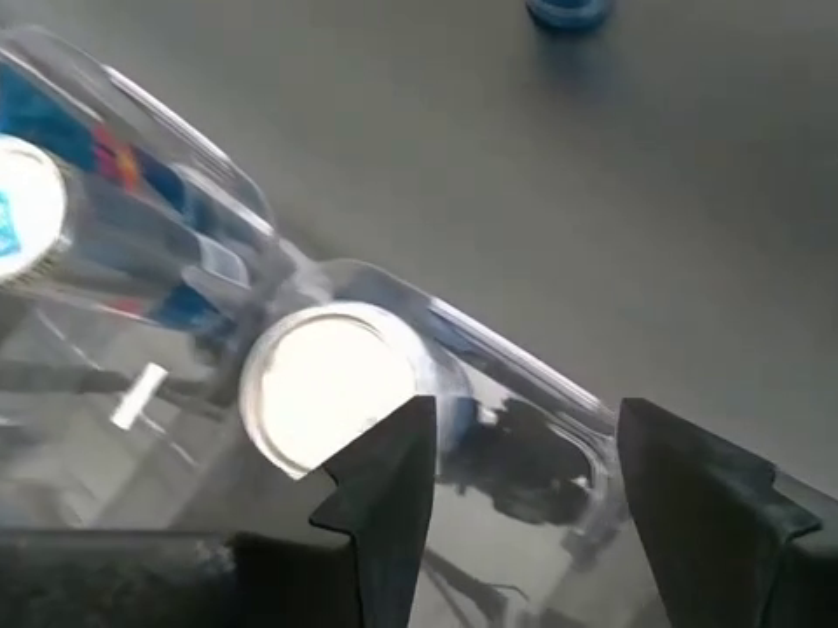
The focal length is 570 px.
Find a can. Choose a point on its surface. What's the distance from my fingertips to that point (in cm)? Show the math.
Where the fingertips would meet: pixel (530, 414), depth ≈ 10.9 cm
Can: pixel (30, 229), depth ≈ 19.0 cm
Ahead = object depth - fingertip depth = 19.0 - 10.9 = 8.1 cm
Right of the fingertips ≈ -16.2 cm
Down from the fingertips ≈ -4.9 cm
Total distance = sqrt(ahead^2 + right^2 + down^2) = sqrt(8.1^2 + (-16.2)^2 + (-4.9)^2) = 18.8 cm
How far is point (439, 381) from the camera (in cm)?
20.4
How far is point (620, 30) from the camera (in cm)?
33.5
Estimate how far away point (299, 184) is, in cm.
33.7
